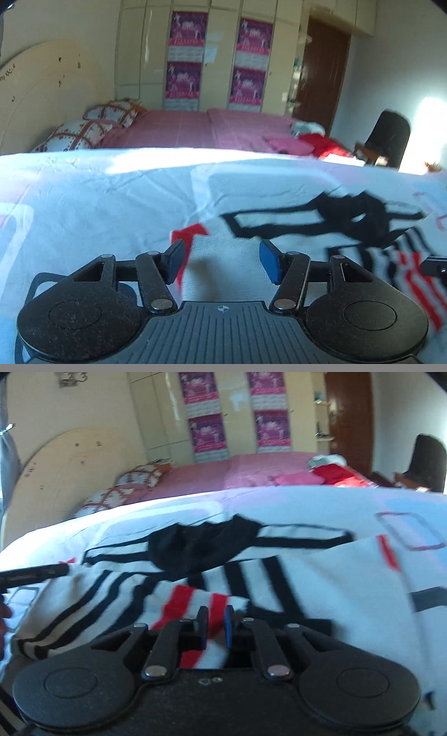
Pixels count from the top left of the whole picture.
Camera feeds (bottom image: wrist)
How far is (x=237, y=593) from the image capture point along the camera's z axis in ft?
0.617

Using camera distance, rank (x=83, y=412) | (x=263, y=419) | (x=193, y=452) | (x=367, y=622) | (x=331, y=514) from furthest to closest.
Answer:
(x=193, y=452)
(x=263, y=419)
(x=83, y=412)
(x=331, y=514)
(x=367, y=622)

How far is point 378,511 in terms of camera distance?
10.62 inches

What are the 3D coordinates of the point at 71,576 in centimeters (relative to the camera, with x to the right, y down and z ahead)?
(-20.7, 1.8, 24.0)

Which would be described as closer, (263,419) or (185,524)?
(185,524)

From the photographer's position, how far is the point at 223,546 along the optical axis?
0.249m

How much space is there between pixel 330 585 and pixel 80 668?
188 millimetres

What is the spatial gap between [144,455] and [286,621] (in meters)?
2.698

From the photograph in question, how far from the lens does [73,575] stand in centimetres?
24.2

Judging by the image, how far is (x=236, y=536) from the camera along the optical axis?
0.848 feet

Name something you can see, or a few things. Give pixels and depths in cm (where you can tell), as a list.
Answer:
- small striped sweater [279,585]: 18.2 cm
- red-and-white striped cuff [195,602]

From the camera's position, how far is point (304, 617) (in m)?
0.154

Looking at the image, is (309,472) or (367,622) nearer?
(367,622)

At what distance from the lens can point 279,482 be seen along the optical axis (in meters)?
0.998

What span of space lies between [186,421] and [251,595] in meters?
2.507

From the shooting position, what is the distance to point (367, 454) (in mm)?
2350

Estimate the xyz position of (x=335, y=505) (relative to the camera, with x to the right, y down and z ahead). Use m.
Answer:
(0.193, -0.096, 0.299)

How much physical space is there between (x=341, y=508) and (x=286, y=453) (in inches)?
65.33
